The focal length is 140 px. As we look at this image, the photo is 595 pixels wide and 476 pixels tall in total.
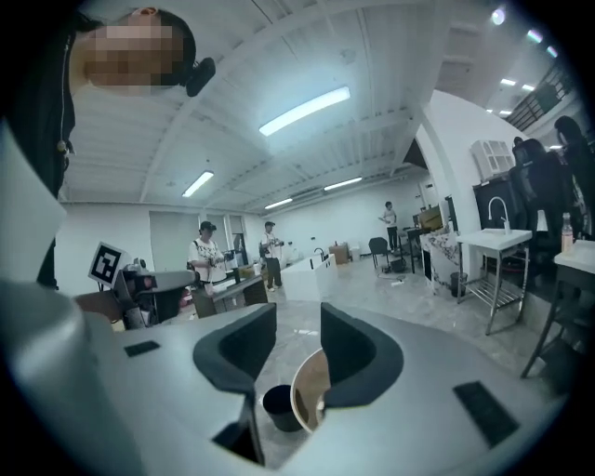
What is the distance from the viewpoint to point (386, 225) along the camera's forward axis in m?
4.320

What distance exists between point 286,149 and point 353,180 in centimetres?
229.6

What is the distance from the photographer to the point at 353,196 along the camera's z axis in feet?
15.548

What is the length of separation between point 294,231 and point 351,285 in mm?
3704

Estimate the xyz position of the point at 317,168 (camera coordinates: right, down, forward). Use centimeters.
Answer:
(55.9, -180.3, 346.7)

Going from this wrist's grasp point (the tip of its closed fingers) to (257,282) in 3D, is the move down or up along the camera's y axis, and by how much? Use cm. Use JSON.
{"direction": "down", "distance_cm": 54.5}

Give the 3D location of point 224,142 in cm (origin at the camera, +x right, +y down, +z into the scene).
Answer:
(-115.1, -151.6, 186.1)

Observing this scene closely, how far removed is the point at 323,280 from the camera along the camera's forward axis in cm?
247.2

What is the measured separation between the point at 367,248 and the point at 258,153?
14.524ft

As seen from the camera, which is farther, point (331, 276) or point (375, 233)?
point (375, 233)

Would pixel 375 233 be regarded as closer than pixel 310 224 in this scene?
Yes

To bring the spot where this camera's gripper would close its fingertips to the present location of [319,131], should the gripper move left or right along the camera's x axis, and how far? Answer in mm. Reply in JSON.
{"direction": "right", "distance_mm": 405}

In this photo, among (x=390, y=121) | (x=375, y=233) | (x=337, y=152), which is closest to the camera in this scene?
(x=390, y=121)

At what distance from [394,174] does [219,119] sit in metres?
4.885

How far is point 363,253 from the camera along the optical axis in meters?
4.725

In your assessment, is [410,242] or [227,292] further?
[410,242]

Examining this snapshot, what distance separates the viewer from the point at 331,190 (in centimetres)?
485.4

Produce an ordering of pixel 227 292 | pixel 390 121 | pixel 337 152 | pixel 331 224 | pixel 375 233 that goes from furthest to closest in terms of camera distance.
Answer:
1. pixel 331 224
2. pixel 375 233
3. pixel 337 152
4. pixel 390 121
5. pixel 227 292

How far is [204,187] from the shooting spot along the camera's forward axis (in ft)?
9.892

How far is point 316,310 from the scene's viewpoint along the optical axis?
6.314 ft

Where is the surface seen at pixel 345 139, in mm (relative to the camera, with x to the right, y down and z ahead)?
(980, -1941, 2394)

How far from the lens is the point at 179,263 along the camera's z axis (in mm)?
3189

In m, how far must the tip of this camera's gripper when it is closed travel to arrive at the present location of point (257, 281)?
1.688

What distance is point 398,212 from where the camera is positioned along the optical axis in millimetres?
4110

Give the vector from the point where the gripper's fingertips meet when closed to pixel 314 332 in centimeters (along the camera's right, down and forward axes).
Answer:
(21.6, 103.3, 130.5)

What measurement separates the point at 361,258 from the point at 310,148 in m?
3.771

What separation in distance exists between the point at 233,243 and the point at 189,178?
116.39 inches
